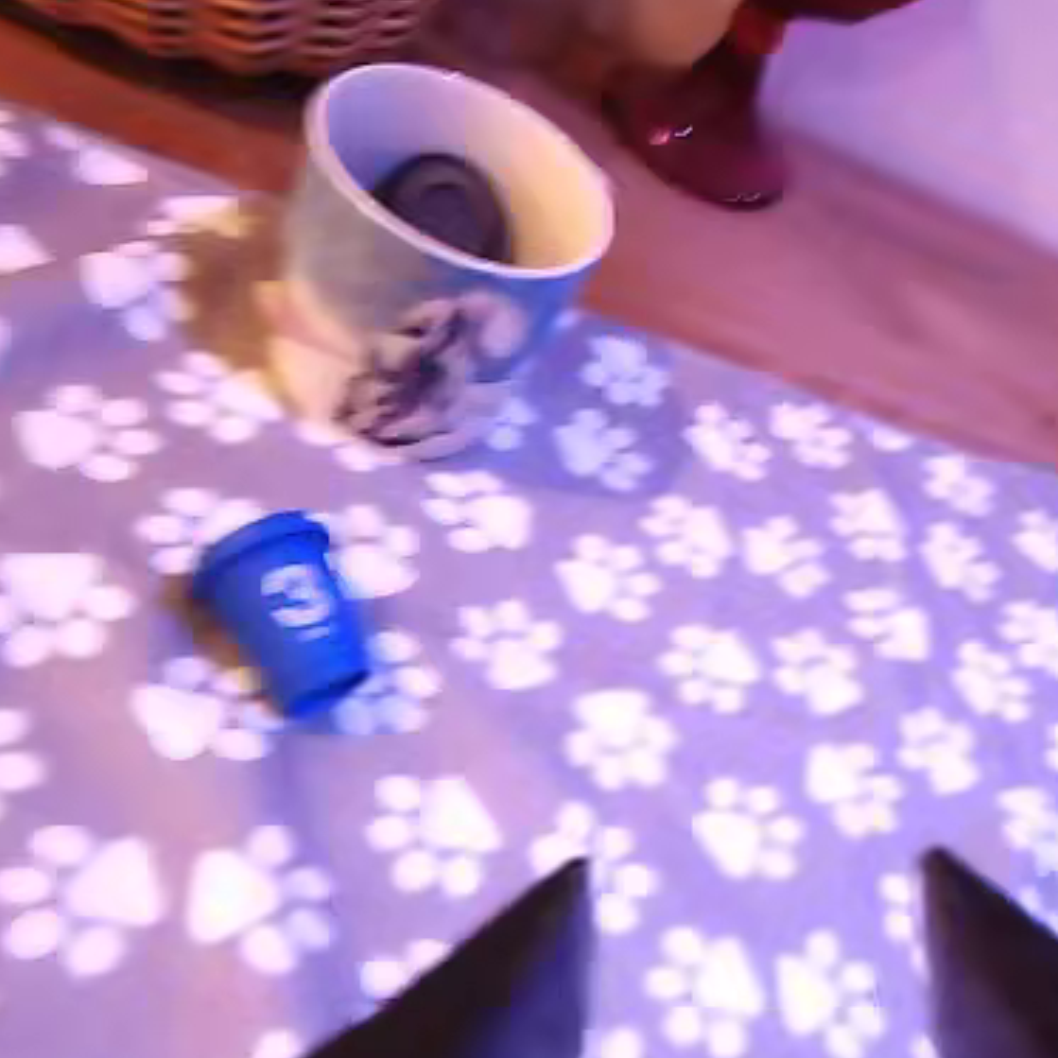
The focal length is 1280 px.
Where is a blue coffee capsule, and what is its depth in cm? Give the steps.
Location: (282, 608)
Edge pixels: (235, 530), (354, 689)
Size in the image = sqrt((354 - 235)^2 + (689 - 530)^2) = 199 px
Real size ≈ 4.6 cm
Distance from the camera = focal length * real size / size in the image = 1280 * 4.6 / 199 = 29.6 cm
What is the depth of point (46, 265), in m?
0.354
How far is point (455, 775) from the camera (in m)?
0.325
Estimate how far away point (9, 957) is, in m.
0.254
